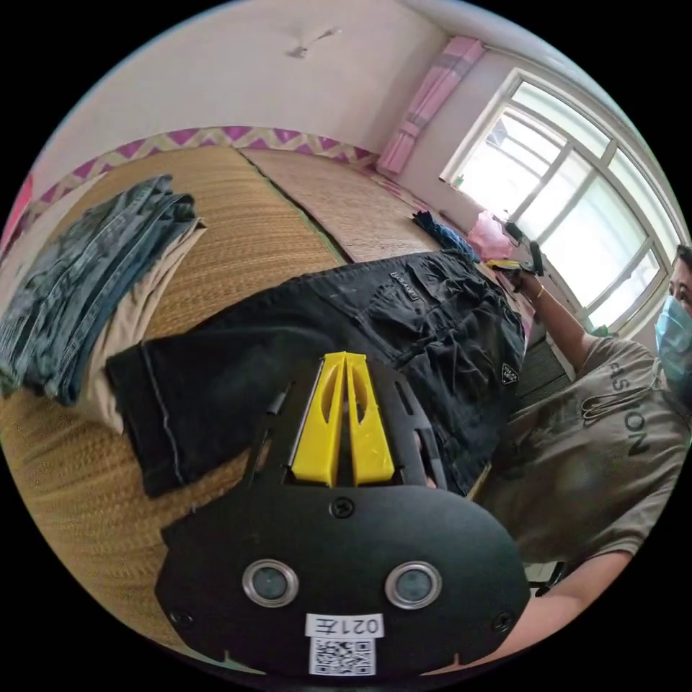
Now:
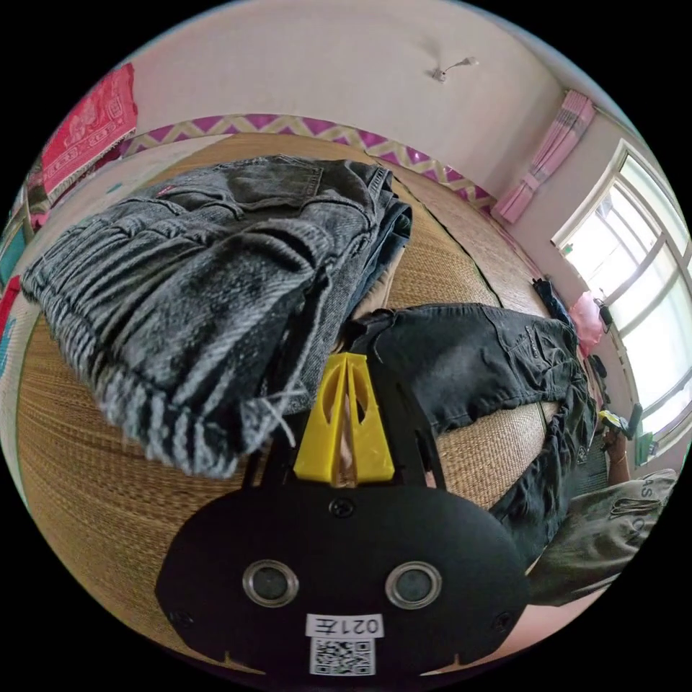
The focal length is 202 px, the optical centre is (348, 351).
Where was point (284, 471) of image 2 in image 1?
on the gripper
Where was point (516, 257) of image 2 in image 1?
[399, 202]
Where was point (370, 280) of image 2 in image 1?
[138, 275]
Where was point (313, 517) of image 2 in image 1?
on the gripper
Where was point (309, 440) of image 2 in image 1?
moved
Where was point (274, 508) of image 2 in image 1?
on the gripper
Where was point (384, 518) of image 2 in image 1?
on the gripper
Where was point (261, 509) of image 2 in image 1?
on the gripper
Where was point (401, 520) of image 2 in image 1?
on the gripper
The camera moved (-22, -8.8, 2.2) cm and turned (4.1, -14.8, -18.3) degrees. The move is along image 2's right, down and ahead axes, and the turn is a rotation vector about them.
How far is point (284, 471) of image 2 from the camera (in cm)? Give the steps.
Match in image 1: it moves with the camera, so can't triangulate
Depth by eye ≈ 6.0 cm
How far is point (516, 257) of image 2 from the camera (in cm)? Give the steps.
Match in image 1: (399, 202)
Lens distortion: too large to triangulate
Depth by eye ≈ 93.5 cm
